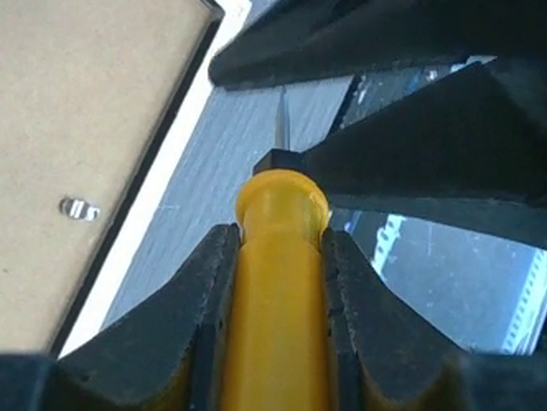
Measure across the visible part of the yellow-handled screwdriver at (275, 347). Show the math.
Physical span ≈ 1.1 cm
Edges: (226, 347), (327, 347)
Span in pixels = 327 - 226 = 101 px
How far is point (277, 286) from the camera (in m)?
0.105
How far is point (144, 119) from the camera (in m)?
0.358
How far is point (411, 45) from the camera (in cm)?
13.1
